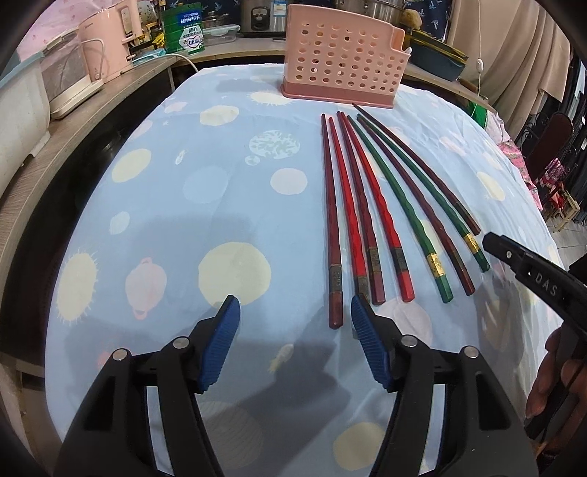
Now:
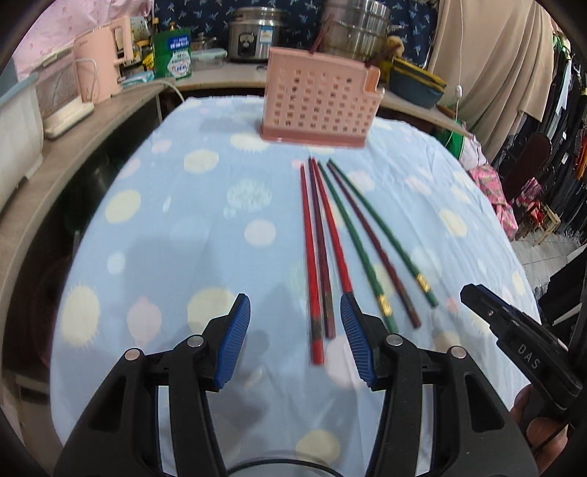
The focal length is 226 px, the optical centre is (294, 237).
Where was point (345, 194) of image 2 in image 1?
[381, 145]
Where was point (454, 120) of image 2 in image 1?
[476, 94]
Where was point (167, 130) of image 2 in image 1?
[181, 92]
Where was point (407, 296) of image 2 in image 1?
[457, 256]
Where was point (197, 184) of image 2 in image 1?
[214, 136]
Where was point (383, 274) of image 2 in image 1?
[431, 230]
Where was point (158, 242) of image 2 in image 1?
[169, 195]
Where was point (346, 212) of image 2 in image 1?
[384, 162]
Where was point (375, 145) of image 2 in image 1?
[404, 107]
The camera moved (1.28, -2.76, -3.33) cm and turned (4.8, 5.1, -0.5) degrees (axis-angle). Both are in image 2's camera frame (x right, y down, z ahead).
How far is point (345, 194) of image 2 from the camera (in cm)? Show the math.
Match in image 1: (381, 145)
Lens distortion: too large to triangulate
Depth by eye ≈ 27.4 cm
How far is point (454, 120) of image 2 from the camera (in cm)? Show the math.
Match in image 1: (476, 94)
Lens distortion: too large to triangulate
Depth by eye ≈ 69.3 cm
